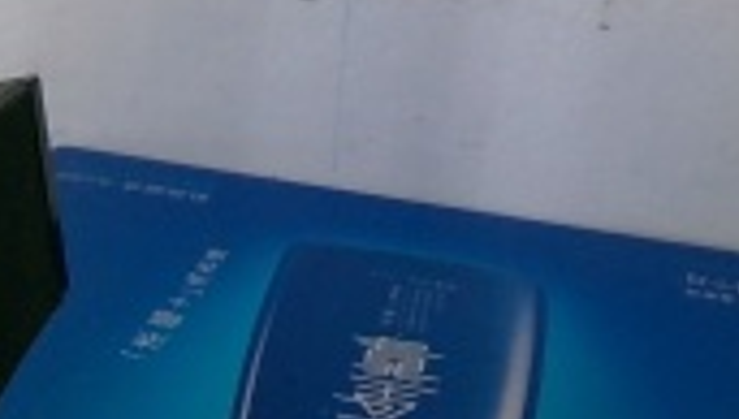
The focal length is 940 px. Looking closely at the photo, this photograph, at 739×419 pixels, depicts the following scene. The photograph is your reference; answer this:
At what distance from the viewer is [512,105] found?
0.28 metres

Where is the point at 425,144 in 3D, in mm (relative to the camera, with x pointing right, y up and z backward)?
(17, 20, -288)

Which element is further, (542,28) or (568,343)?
(542,28)

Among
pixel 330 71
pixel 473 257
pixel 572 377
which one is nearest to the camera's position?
pixel 572 377

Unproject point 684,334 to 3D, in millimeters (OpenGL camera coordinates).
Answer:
(77, -30, -230)

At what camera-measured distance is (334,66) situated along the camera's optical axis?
0.28m

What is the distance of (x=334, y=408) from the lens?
18.6 centimetres

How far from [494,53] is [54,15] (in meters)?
0.14

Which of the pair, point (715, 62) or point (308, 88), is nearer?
point (715, 62)

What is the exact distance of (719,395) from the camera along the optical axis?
20.7 centimetres

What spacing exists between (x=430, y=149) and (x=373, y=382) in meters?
0.11

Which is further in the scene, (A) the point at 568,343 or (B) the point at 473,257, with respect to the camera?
(B) the point at 473,257

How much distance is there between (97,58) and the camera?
29.3cm

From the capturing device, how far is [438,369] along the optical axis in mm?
203

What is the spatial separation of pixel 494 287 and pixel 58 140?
5.98 inches

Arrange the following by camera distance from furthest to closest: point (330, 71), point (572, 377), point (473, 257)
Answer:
point (330, 71) → point (473, 257) → point (572, 377)

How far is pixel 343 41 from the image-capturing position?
280 mm

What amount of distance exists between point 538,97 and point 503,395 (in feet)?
0.36

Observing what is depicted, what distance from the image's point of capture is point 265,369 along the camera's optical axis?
0.20 m

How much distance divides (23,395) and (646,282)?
15.8 centimetres

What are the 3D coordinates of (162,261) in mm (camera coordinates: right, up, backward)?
(-50, -12, -235)

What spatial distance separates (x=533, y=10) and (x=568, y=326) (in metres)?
0.10

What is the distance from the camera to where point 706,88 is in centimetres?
27.0
